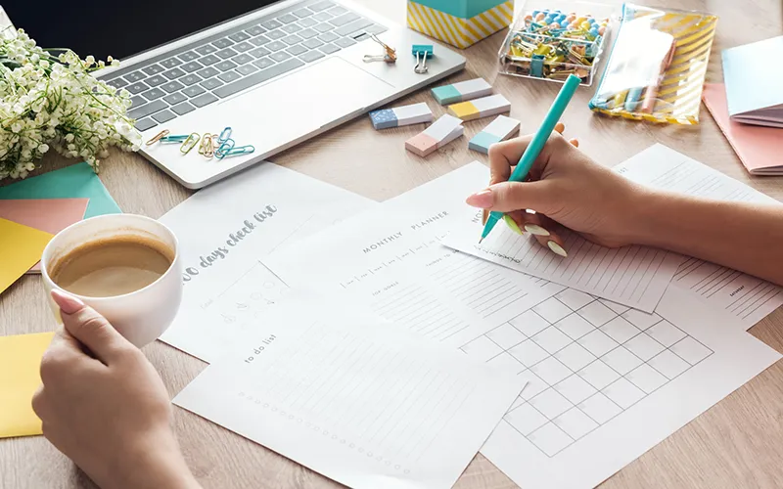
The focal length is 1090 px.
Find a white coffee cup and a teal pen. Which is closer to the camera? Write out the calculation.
White coffee cup: pixel (135, 304), depth ≈ 68.0 cm
Teal pen: pixel (537, 143), depth ≈ 81.4 cm
Comparison: 68.0 < 81.4
Closer: white coffee cup
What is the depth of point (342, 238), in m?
0.831
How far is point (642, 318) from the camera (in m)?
0.768
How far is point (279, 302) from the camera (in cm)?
77.3
